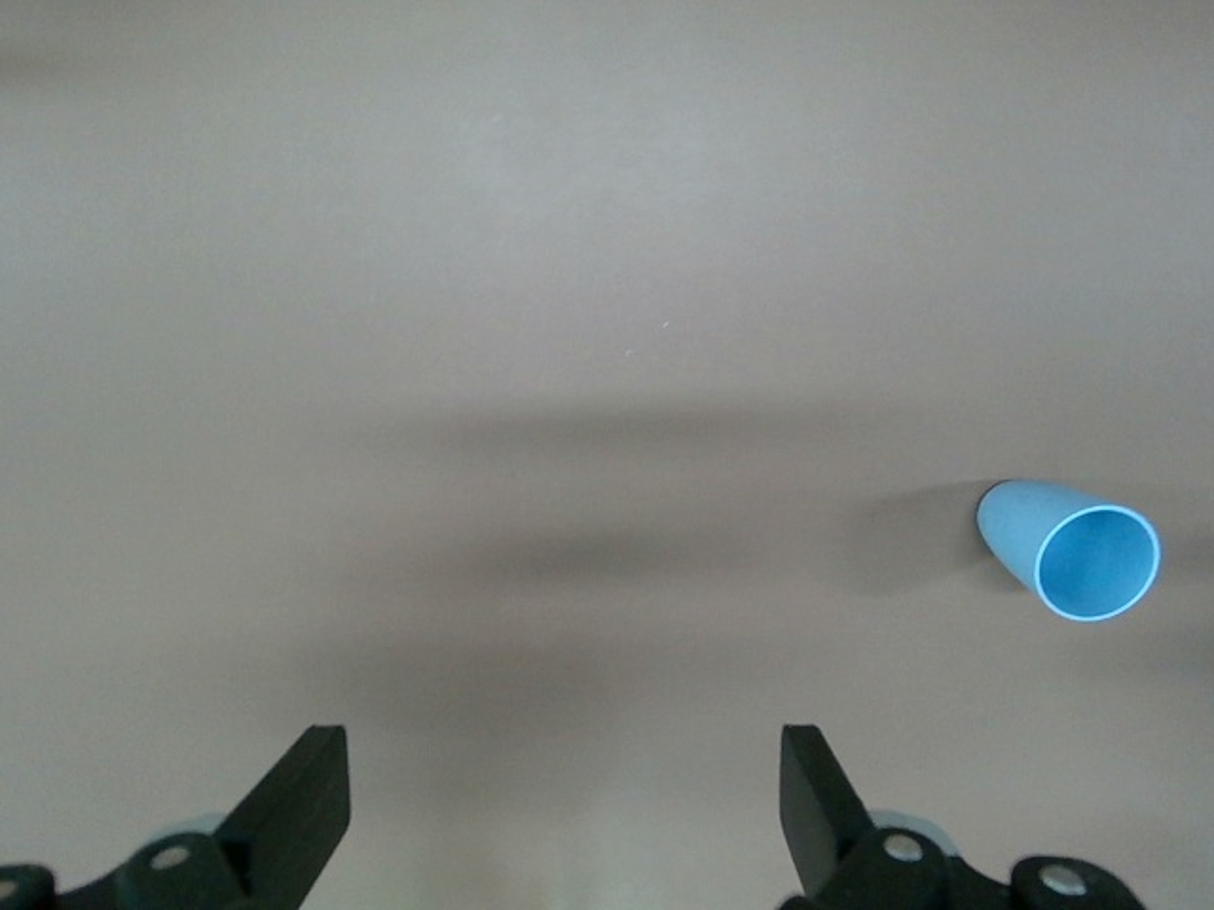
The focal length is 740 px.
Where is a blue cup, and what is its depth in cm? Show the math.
Location: (1076, 548)
Edges: (1045, 602), (1083, 493)
Size in pixels = √((1083 - 1045)² + (602 - 493)²) = 115 px
Real size ≈ 7.8 cm
Depth = focal length · real size / size in pixels = 740 · 7.8 / 115 = 50.2 cm
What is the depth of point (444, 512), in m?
0.557
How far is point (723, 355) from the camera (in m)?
0.530
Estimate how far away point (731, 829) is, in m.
0.634
